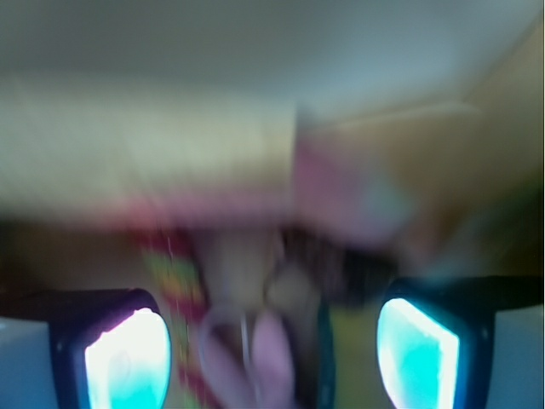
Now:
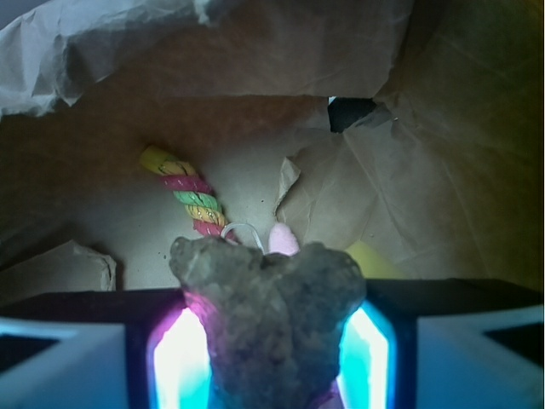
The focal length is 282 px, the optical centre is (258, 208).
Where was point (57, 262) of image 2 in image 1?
out of view
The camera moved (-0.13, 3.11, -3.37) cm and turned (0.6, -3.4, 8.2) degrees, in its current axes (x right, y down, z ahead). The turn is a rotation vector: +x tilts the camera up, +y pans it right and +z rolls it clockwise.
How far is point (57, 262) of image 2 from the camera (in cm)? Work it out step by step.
Match in image 1: out of view, so can't triangulate
Estimated depth ≈ 15.2 cm
